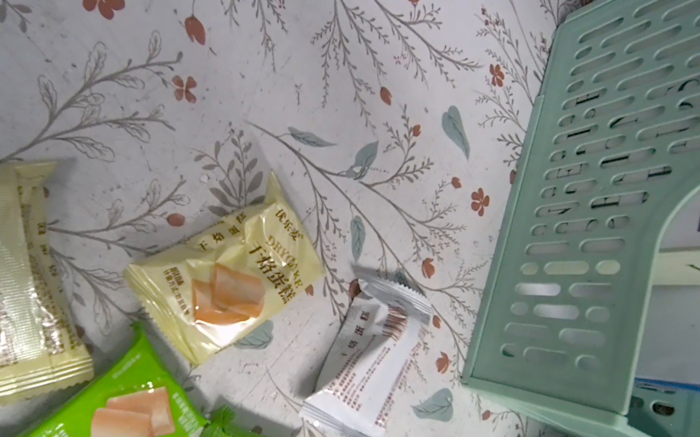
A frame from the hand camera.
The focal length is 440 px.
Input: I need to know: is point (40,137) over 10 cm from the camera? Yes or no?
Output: yes
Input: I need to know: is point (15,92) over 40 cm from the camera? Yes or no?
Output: no
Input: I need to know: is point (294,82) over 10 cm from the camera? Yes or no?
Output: yes
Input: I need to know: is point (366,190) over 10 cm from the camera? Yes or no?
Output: yes
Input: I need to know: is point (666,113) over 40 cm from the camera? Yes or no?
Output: no
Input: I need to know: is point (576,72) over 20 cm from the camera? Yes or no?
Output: yes
